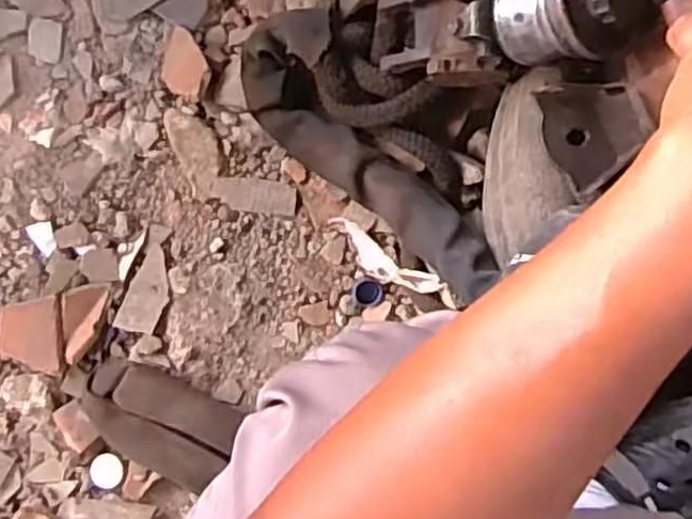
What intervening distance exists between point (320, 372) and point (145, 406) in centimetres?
51.8

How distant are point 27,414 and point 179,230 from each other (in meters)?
0.28

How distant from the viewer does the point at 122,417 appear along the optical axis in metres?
0.83

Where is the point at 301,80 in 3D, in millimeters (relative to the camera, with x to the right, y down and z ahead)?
(-47, -187, 781)

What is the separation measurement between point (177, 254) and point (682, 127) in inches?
26.44

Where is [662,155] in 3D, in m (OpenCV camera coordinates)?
(0.099, -0.033, 0.240)

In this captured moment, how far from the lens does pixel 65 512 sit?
0.85m

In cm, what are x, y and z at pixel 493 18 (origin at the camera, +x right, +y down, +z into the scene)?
(12.4, -20.2, 63.9)

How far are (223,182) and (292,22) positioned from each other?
7.43 inches

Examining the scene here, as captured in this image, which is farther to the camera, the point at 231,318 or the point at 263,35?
the point at 231,318

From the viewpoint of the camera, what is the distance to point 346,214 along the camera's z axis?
0.84 meters

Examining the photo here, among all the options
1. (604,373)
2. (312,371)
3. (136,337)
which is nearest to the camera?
(604,373)

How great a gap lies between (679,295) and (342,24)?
0.61 metres

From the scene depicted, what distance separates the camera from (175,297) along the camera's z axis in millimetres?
842

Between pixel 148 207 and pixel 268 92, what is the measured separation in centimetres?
19.2

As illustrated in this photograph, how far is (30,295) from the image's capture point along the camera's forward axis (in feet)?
2.77

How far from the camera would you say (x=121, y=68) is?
82.9 cm

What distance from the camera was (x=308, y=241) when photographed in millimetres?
847

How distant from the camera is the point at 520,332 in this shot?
9.49 inches

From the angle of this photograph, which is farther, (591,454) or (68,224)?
(68,224)

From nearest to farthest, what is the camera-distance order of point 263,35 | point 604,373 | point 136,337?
point 604,373, point 263,35, point 136,337

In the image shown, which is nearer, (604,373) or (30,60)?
(604,373)

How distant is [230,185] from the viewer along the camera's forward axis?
2.746 feet
